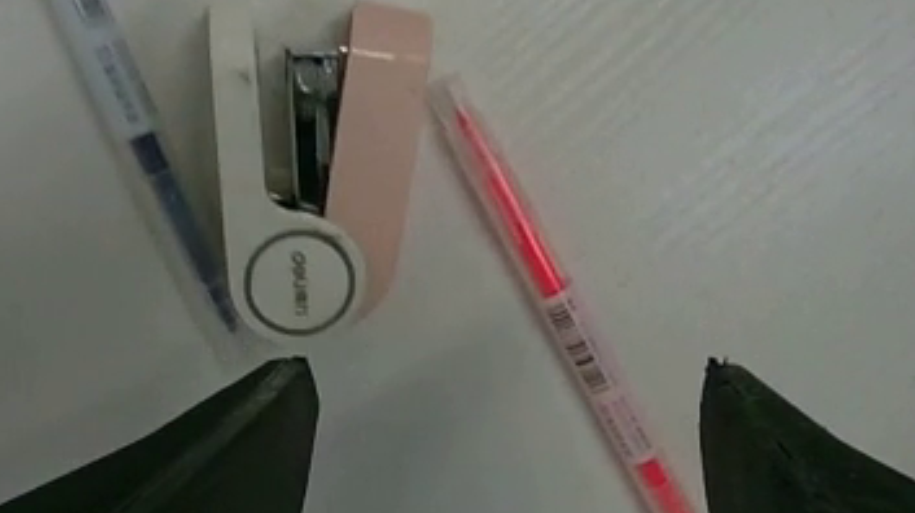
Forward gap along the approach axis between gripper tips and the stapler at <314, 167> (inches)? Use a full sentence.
Counting only the direction the gripper points, the stapler at <314, 167> is ahead of the jaw tips by 2.3 in.
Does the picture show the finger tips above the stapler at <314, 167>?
No.
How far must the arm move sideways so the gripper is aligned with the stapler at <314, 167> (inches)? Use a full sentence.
Compared with the fingertips, the stapler at <314, 167> sits off to the side by 1.5 in to the left.
